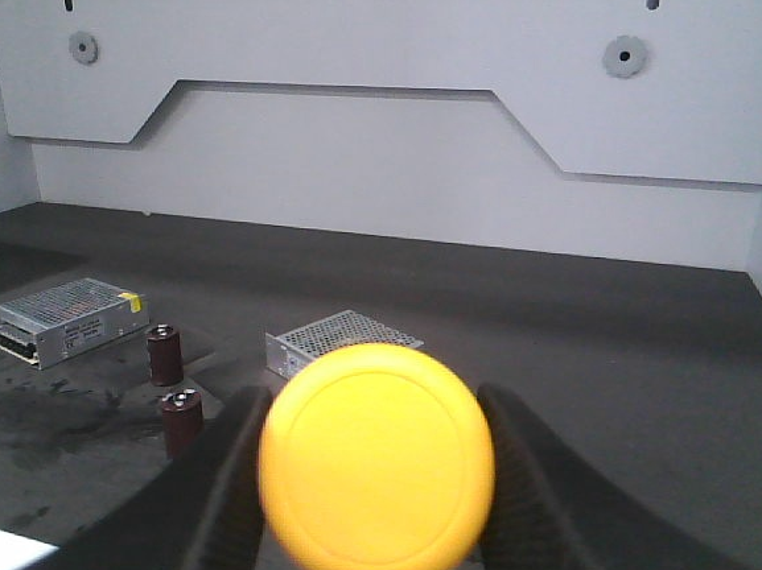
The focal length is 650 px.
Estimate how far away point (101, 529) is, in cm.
7.6
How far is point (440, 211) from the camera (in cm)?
102.9
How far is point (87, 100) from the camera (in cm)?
112.5
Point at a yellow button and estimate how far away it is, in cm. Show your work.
Location: (378, 453)
Opposite edges: (259, 471), (493, 471)
Apparent span = 493 − 259 = 234 px
Physical span ≈ 3.5 cm
Depth = focal length × physical span ÷ apparent span = 650 × 3.5 ÷ 234 = 9.7 cm
